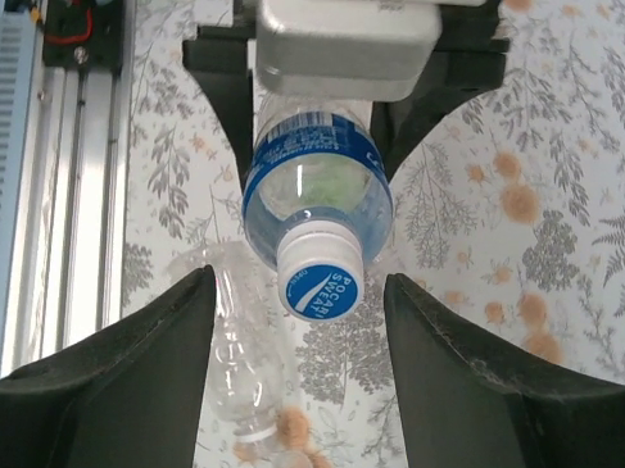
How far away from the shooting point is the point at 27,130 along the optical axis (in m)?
0.442

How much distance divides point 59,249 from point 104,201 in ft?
0.178

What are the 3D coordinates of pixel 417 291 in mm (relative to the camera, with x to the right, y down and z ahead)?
(26, 14, 126)

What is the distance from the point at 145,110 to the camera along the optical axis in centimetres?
46.6

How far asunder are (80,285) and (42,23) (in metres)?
0.252

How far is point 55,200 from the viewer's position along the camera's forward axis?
430 mm

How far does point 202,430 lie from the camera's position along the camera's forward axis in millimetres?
402

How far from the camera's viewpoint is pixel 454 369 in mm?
81

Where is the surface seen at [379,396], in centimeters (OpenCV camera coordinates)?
(5.6, 13.8, 43.3)

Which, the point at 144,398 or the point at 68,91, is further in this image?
the point at 68,91

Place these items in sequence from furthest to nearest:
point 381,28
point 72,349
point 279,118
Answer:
point 279,118 → point 381,28 → point 72,349

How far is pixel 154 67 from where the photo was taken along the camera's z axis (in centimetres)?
48.0

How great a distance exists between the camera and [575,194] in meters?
0.524

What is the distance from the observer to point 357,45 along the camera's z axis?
4.41 inches

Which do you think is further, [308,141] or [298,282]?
[308,141]

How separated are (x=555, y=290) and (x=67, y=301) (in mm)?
442

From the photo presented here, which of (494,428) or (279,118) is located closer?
(494,428)

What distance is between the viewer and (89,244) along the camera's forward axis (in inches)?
16.74

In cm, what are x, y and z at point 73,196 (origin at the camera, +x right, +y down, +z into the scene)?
(-20.9, -3.3, 43.6)

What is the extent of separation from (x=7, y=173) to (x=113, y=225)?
0.103 meters

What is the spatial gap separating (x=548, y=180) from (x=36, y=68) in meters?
0.515

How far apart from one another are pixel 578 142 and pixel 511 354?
0.533 meters

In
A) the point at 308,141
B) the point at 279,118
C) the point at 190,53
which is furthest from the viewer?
the point at 279,118
